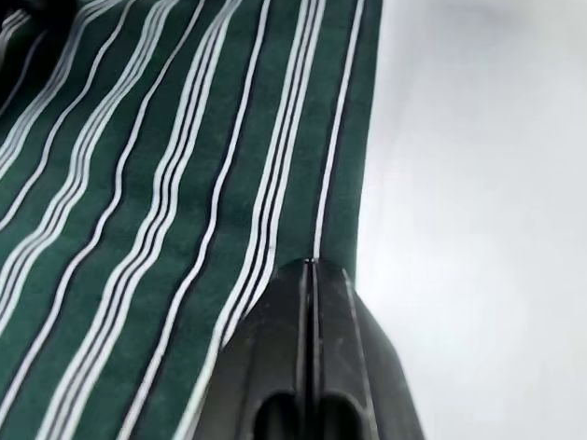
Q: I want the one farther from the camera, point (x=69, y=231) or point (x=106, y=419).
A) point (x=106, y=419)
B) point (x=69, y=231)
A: B
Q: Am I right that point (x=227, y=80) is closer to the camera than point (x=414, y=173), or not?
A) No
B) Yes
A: A
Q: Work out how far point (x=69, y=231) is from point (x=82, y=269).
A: 0.8 inches.
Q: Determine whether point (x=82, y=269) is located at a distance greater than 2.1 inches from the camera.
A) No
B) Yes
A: B
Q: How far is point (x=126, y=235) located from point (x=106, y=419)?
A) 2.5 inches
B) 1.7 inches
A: A
